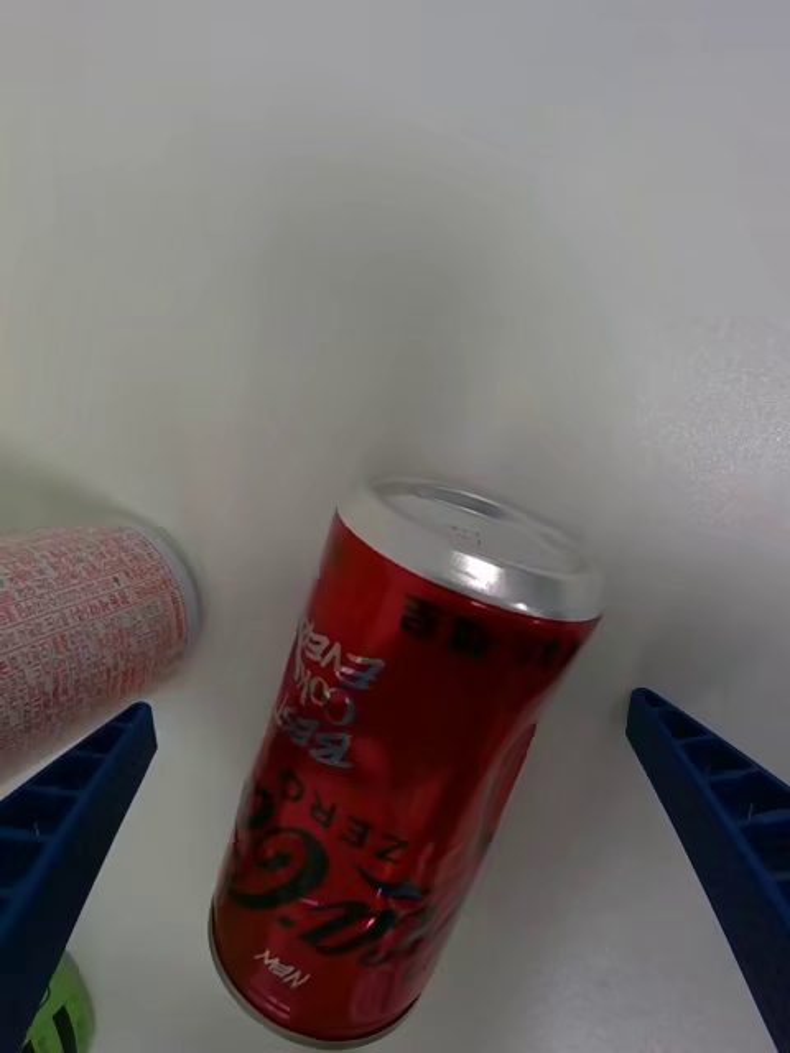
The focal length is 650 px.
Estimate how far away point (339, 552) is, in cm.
10.9
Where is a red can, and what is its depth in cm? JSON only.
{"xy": [404, 775], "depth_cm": 10.5}
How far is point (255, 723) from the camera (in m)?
0.18
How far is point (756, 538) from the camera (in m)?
0.13
